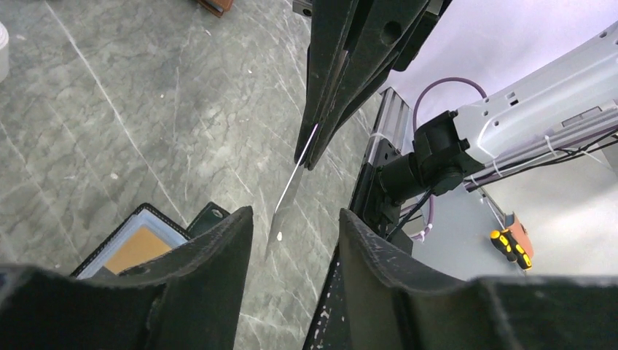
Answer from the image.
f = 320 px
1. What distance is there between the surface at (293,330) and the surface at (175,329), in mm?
259mm
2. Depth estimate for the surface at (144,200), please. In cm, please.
25.6cm
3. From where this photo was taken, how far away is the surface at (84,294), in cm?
4.1cm
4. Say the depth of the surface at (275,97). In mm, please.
423mm
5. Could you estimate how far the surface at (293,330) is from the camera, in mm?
296mm
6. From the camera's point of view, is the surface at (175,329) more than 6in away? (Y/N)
N
